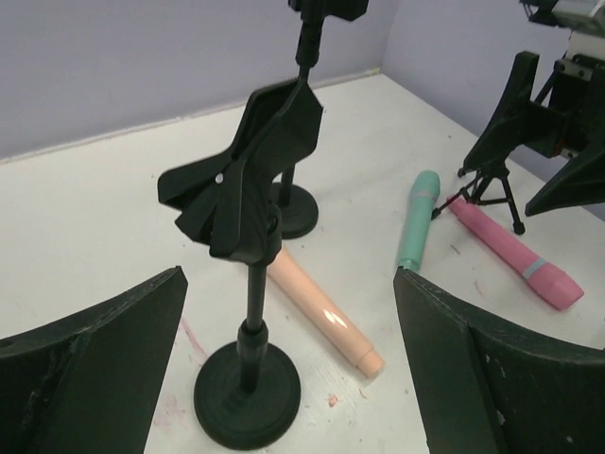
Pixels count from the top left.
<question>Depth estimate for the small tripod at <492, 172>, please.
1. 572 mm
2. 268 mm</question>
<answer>1</answer>
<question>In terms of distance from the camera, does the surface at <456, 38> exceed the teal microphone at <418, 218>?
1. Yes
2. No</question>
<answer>1</answer>
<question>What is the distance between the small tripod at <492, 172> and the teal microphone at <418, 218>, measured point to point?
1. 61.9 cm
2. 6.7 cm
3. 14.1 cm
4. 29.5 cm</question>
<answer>3</answer>
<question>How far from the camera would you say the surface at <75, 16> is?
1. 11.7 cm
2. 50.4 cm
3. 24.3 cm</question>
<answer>2</answer>
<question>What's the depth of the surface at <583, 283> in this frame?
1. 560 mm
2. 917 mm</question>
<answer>1</answer>
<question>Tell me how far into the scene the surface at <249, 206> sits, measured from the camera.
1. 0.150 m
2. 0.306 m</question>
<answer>1</answer>
